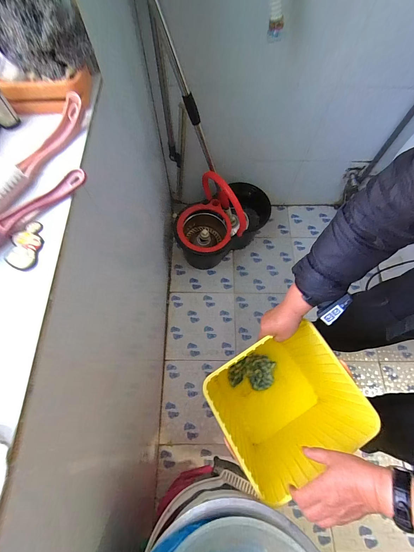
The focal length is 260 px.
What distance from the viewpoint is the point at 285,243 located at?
137.8 centimetres

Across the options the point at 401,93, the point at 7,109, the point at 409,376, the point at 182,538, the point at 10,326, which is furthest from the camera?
the point at 409,376

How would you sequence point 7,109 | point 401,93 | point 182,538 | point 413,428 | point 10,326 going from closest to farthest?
point 10,326
point 7,109
point 182,538
point 413,428
point 401,93

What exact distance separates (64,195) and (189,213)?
859 millimetres

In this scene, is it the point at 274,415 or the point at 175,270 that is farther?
the point at 175,270

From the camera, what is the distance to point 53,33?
0.344m

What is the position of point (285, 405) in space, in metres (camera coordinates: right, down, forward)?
(0.222, 0.365, 0.721)

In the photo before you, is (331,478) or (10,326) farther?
(331,478)

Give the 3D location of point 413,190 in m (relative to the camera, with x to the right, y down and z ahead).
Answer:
(0.230, -0.095, 0.285)

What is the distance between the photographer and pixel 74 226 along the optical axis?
1122mm

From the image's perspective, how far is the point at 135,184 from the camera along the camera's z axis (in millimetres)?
1223

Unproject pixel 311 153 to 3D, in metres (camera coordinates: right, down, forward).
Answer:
(0.496, -0.580, 1.213)

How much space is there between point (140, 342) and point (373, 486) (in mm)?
938

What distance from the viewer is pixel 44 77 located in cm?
37.3

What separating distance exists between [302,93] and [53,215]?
1.010 meters

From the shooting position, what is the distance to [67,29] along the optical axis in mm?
357

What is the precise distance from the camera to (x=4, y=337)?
282 mm

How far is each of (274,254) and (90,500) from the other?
121.5cm

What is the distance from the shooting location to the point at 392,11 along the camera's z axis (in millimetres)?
726

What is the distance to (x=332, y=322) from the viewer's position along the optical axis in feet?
1.552

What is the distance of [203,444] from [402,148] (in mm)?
1432

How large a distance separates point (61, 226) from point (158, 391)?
899 millimetres
